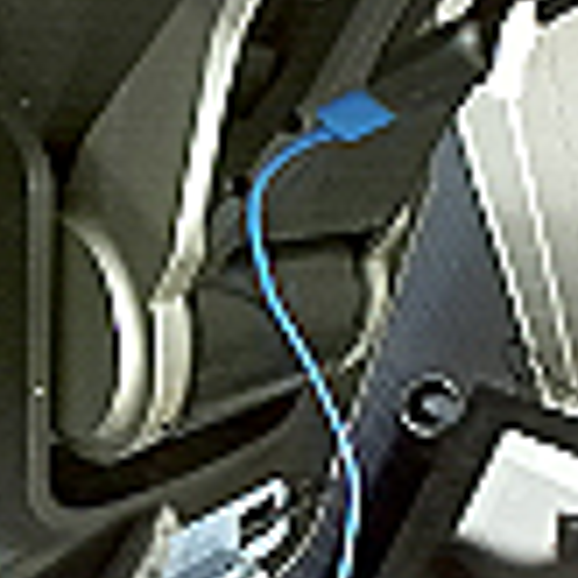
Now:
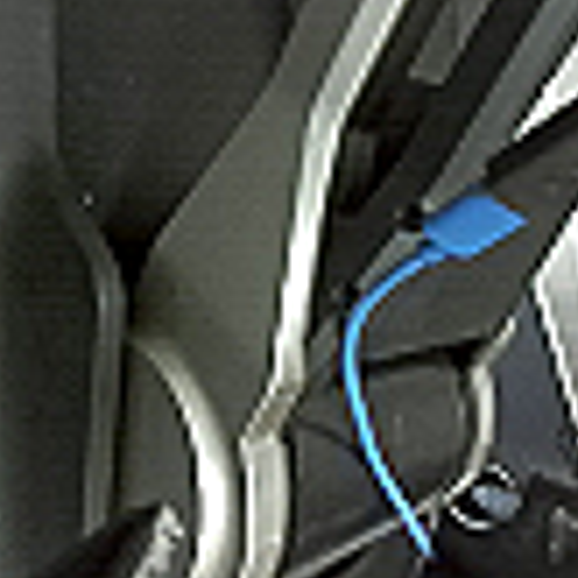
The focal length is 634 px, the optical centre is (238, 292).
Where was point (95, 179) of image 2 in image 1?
[31, 88]
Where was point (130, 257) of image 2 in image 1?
[62, 156]
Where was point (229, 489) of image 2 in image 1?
[141, 339]
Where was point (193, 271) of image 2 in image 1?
[108, 158]
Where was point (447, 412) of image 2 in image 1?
[339, 285]
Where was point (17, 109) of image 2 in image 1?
out of view
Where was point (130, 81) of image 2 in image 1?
out of view
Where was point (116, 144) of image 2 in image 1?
[49, 58]
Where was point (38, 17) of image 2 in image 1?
out of view
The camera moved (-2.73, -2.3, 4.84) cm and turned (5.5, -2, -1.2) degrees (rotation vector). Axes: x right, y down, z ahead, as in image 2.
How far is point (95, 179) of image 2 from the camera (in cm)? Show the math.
In image 1: (31, 88)
Lens distortion: small
Corrected for the turn = (31, 88) rotated by (-5.5, 2, 1.2) degrees = (64, 151)
Disparity in x = 64 - 95 = -31 px
Pixels from centre = 64 - 238 = -174 px
Depth = (focal length · move right - pixels from centre · move ahead) / disparity = (634 · (-2.73) - (-174) · 4.84) / (-31) = (-1730.82 - (-842.16)) / (-31) = -888.66 / (-31) = 28.7 cm
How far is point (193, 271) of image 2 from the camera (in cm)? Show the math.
In image 1: (108, 158)
Lens distortion: small
Corrected for the turn = (108, 158) rotated by (-5.5, 2, 1.2) degrees = (135, 219)
Disparity in x = 135 - 193 = -58 px
Pixels from centre = 135 - 238 = -103 px
Depth = (focal length · move right - pixels from centre · move ahead) / disparity = (634 · (-2.73) - (-103) · 4.84) / (-58) = (-1730.82 - (-498.52)) / (-58) = -1232.3 / (-58) = 21.2 cm
